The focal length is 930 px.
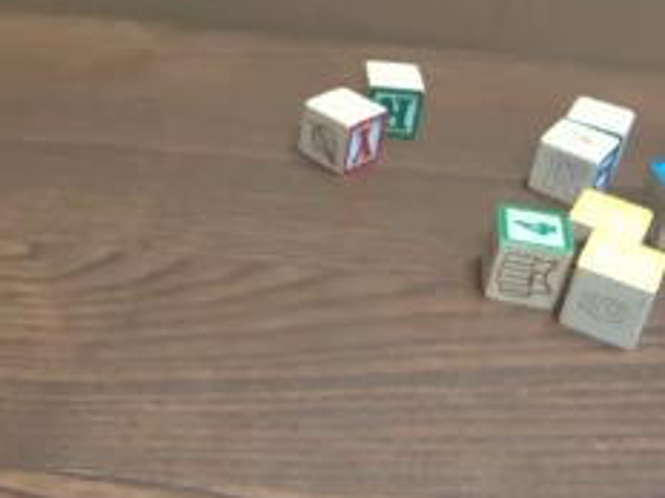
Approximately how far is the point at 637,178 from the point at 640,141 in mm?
44

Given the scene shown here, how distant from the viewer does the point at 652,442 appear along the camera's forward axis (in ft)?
1.16

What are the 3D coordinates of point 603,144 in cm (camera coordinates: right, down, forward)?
(13.0, -5.2, 47.1)

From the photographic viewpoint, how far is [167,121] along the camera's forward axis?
493 millimetres

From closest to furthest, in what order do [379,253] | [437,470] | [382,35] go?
[437,470]
[379,253]
[382,35]

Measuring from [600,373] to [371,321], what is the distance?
8.9cm

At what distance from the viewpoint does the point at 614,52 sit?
25.08 inches

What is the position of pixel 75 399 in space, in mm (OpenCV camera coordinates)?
(-91, 53, 325)

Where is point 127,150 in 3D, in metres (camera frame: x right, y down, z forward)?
(-0.105, -0.050, 0.465)

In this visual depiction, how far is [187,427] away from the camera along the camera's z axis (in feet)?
1.06

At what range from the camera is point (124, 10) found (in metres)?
0.60

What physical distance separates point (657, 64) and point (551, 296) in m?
0.30

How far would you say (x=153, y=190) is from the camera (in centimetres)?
43.9

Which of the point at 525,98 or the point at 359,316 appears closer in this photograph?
the point at 359,316

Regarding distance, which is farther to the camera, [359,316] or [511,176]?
[511,176]

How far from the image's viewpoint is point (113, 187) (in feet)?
1.43

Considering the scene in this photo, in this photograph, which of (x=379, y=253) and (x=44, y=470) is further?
(x=379, y=253)

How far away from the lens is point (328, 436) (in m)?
0.33

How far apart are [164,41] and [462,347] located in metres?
0.31

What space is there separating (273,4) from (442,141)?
167mm

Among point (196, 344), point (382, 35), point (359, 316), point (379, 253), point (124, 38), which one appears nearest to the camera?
point (196, 344)

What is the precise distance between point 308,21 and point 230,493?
386 millimetres

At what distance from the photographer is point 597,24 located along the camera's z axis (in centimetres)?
62.4
